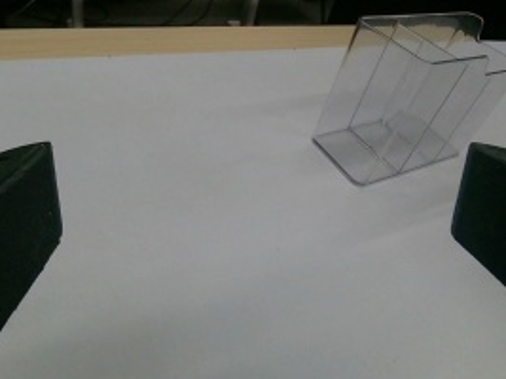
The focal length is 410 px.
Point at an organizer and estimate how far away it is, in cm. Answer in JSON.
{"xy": [423, 80], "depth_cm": 23.9}
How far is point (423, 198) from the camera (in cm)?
30.2
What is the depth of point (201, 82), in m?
0.364
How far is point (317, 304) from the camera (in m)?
0.218
